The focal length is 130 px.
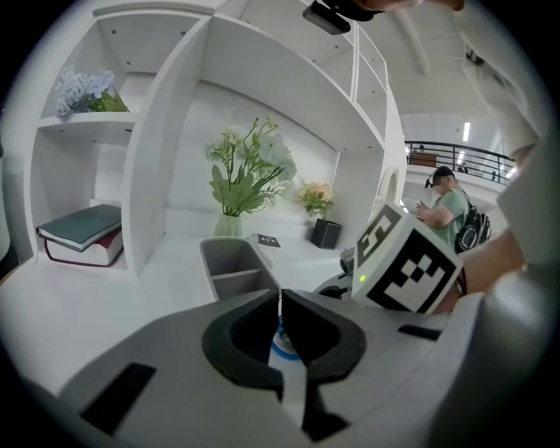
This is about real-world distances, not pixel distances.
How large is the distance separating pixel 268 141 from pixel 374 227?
0.17 m

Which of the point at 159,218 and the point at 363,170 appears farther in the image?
the point at 363,170

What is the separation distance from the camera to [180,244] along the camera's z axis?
312 mm

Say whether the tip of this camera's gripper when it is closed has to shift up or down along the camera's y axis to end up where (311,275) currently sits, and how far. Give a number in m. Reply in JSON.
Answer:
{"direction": "down", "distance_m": 0.088}

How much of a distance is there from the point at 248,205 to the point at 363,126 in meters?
0.47

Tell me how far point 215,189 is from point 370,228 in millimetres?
232

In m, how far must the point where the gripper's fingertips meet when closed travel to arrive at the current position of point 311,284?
0.23

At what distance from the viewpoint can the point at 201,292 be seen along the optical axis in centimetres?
20.2

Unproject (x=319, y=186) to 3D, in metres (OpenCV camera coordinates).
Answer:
(0.164, -0.154, 0.519)

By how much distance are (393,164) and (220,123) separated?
5.376 ft

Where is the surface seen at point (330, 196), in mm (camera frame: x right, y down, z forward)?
(218, -121, 544)

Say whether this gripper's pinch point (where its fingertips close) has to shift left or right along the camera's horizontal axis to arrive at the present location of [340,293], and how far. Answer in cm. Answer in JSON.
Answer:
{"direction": "right", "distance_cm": 6.2}

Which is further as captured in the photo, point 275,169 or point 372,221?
point 275,169

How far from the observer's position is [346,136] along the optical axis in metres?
0.45

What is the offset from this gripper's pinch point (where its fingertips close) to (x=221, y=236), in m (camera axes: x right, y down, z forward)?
(-0.107, -0.032, 0.105)

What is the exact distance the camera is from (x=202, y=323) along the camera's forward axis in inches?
1.82

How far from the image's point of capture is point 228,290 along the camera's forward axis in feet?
0.55

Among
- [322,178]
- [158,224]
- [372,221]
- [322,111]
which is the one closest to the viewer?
[372,221]

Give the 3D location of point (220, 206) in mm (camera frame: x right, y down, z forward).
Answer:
(-197, -61, 420)

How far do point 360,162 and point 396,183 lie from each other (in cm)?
117.9

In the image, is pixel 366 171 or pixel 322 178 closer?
pixel 366 171

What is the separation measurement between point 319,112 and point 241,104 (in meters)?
0.26

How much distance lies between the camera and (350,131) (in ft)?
1.35

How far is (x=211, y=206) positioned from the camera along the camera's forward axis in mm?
405

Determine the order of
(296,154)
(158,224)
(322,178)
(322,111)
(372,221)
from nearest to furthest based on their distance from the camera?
(372,221)
(158,224)
(322,111)
(296,154)
(322,178)

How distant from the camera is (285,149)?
18.3cm

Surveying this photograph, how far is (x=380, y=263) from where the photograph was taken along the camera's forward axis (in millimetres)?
64
